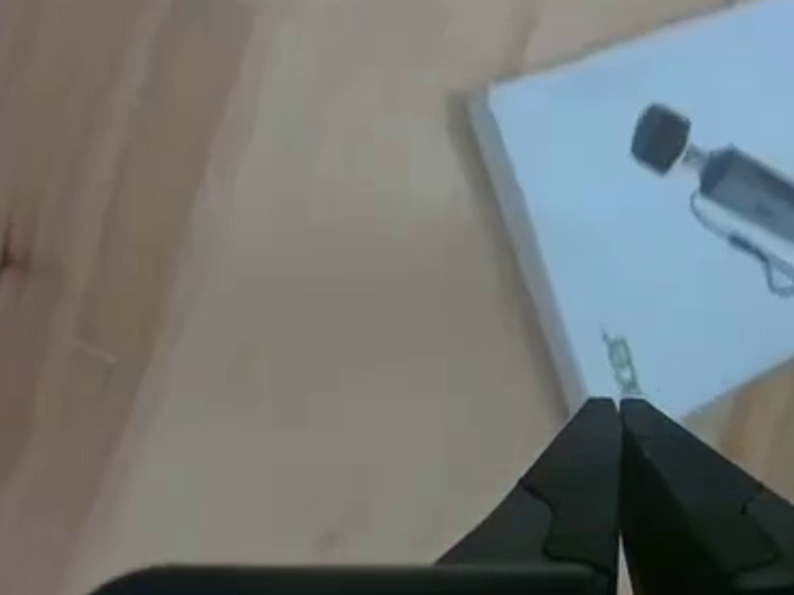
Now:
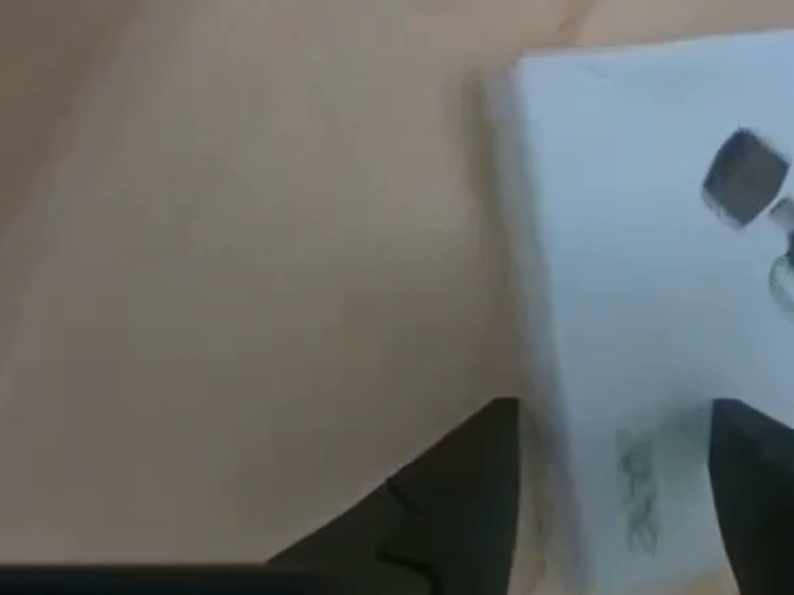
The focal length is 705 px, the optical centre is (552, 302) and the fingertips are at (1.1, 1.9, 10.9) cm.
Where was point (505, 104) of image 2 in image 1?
[485, 124]
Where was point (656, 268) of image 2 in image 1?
[614, 214]
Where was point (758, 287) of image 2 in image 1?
[683, 214]
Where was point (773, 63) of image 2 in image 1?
[668, 55]
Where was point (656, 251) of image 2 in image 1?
[612, 202]
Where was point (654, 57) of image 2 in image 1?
[582, 69]
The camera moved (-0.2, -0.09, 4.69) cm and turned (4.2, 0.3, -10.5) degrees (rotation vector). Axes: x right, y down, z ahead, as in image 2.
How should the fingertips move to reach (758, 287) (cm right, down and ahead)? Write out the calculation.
In image 1: (683, 214)
Lens distortion: small
With the camera's turn undone = (683, 214) rotated by (-4.2, -0.3, 10.5) degrees = (688, 291)
Parallax in x = 688 - 758 = -70 px
Pixels from centre = 688 - 552 = 136 px
Depth = (focal length × move right - pixels from centre × move ahead) / parallax = (705 × (-0.2) - 136 × 4.69) / (-70) = (-141 - 637.84) / (-70) = -778.84 / (-70) = 11.1 cm
Right of the camera = (x - centre x) × depth / focal length = (758 - 552) × 11.1 / 705 = 3.2 cm
Down from the camera = (y - centre y) × depth / focal length = (287 - 302) × 11.1 / 705 = -0.2 cm
Offset = (right, down, depth) - fingertips = (3.2, -0.2, 11.1) - (1.1, 1.9, 10.9) = (2.1, -2.1, 0.2) cm
If I closed now, would that point be between the fingertips? no
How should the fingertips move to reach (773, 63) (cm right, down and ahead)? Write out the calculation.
In image 1: (668, 55)
Lens distortion: small
With the camera's turn undone = (668, 55) rotated by (-4.2, -0.3, 10.5) degrees = (699, 136)
Parallax in x = 699 - 773 = -74 px
Pixels from centre = 699 - 552 = 147 px
Depth = (focal length × move right - pixels from centre × move ahead) / parallax = (705 × (-0.2) - 147 × 4.69) / (-74) = (-141 - 689.43) / (-74) = -830.43 / (-74) = 11.2 cm
Right of the camera = (x - centre x) × depth / focal length = (773 - 552) × 11.2 / 705 = 3.5 cm
Down from the camera = (y - centre y) × depth / focal length = (63 - 302) × 11.2 / 705 = -3.8 cm
Offset = (right, down, depth) - fingertips = (3.5, -3.8, 11.2) - (1.1, 1.9, 10.9) = (2.4, -5.7, 0.3) cm
If I closed now, would that point be between the fingertips? no
